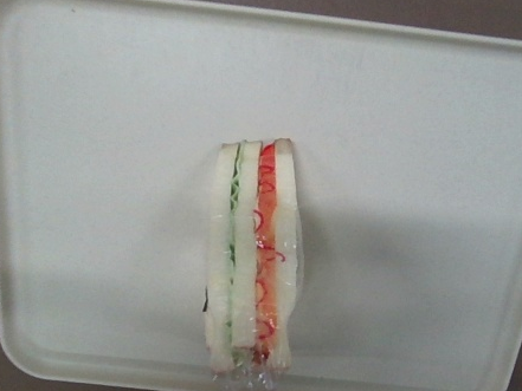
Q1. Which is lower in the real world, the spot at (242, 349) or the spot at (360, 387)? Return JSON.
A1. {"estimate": "spot at (360, 387)"}

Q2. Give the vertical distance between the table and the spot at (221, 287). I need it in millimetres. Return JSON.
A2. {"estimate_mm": 64}

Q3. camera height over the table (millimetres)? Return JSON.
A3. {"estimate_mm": 309}

